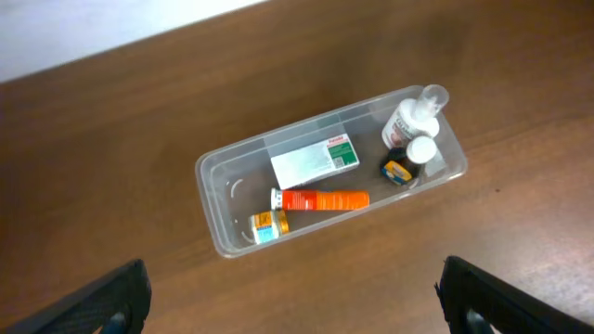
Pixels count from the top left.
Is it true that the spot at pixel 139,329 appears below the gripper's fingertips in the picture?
Yes
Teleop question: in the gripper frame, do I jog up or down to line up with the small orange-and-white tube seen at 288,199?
Down
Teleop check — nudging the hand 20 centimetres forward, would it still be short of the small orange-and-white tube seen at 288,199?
Yes
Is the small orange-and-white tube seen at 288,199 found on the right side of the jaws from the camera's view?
No
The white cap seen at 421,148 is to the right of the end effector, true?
Yes
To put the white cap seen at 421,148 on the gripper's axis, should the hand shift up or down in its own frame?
Down
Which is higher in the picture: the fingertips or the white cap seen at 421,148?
The white cap seen at 421,148
